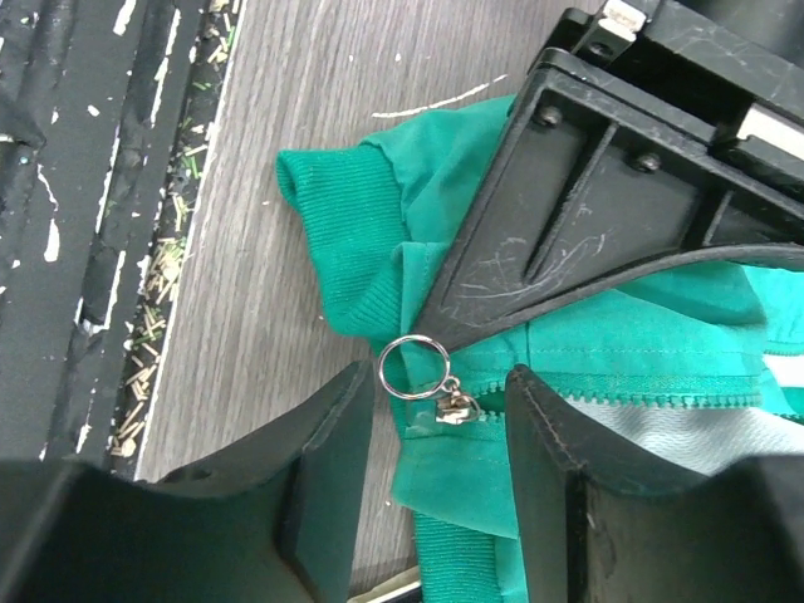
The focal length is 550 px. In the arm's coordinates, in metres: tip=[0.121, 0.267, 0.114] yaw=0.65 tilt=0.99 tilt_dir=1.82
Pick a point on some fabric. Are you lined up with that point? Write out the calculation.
Fabric: pixel (658, 344)
Spot straight below the gripper: (320, 352)
Error right in the picture ≈ 0.058 m
Error up in the picture ≈ 0.007 m
Picture right, in the arm's axes = (cos(yaw), sin(yaw)) = (cos(0.65), sin(0.65)) = (0.796, 0.605)
Picture up, in the arm's axes = (-sin(yaw), cos(yaw)) = (-0.605, 0.796)
Move = error right · picture right + error up · picture up = 0.058 · (0.796, 0.605) + 0.007 · (-0.605, 0.796) = (0.042, 0.041) m
Target = tip + move = (0.121, 0.267) + (0.042, 0.041) = (0.163, 0.308) m
Length of the move = √(0.042² + 0.041²) = 0.059 m
Lined up (within 0.02 m)? 0.059 ≥ 0.02, so no
